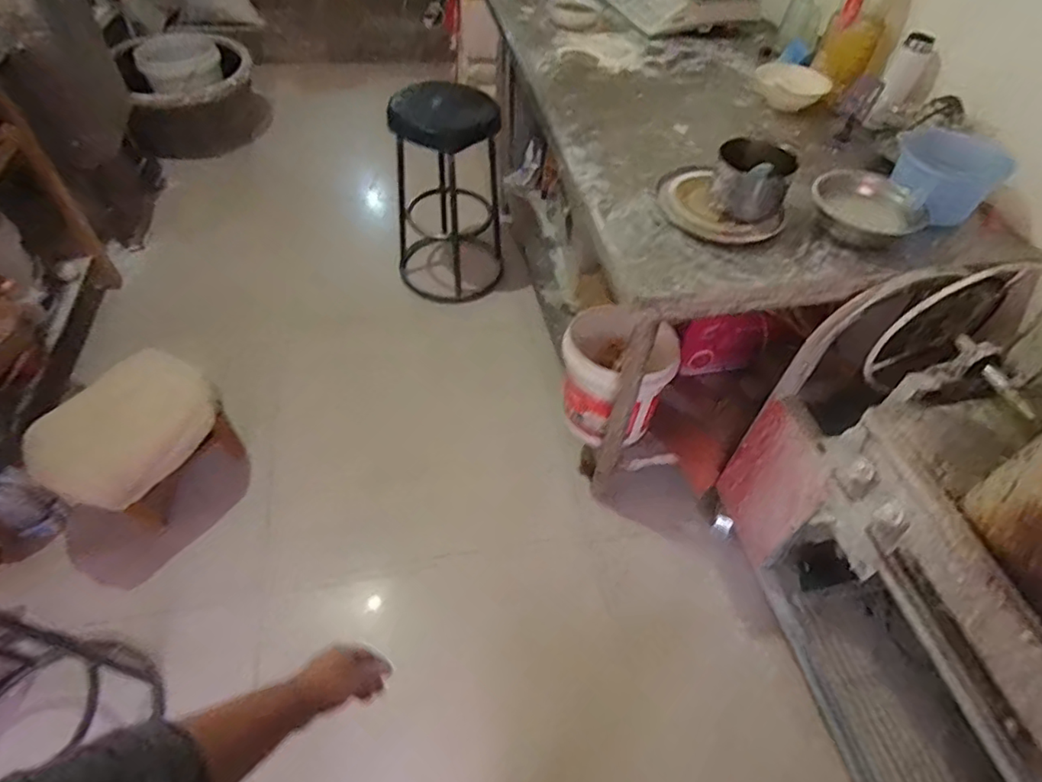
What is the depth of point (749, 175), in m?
0.95
